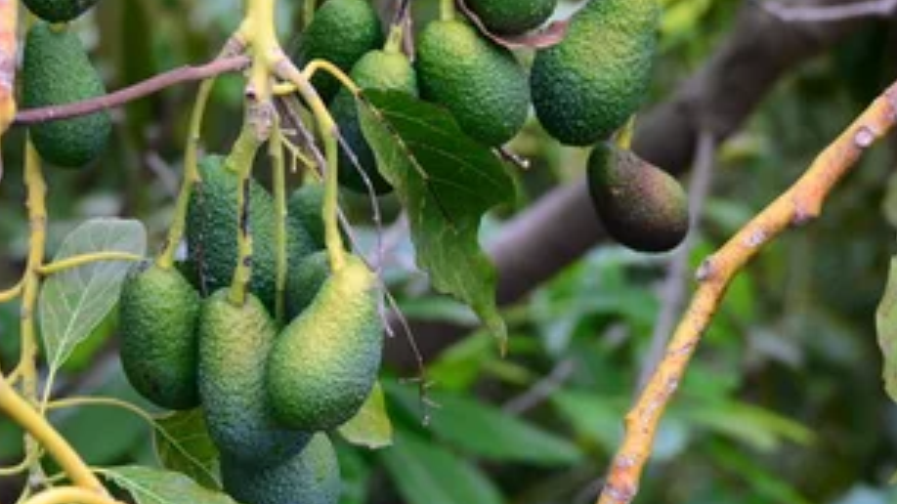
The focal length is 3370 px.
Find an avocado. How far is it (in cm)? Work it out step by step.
Pixel: (329, 353)
Endpoints: (297, 426), (364, 262)
Apparent span = sqrt((364 - 297)**2 + (426 - 262)**2) = 177 px
Physical span ~ 9.0 cm
Distance = focal length * physical span / apparent span = 3370 * 9.0 / 177 = 171.4 cm
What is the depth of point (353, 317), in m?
1.720
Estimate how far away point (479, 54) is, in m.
1.882
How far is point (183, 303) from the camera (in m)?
1.800
